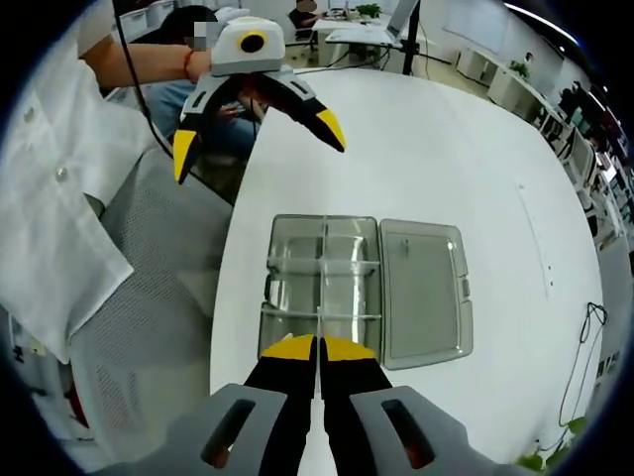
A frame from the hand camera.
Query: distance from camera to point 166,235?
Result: 207 millimeters
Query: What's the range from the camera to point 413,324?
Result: 196 millimeters
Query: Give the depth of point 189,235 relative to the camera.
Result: 239 millimeters
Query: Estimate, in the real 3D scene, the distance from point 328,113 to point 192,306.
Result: 285 millimeters
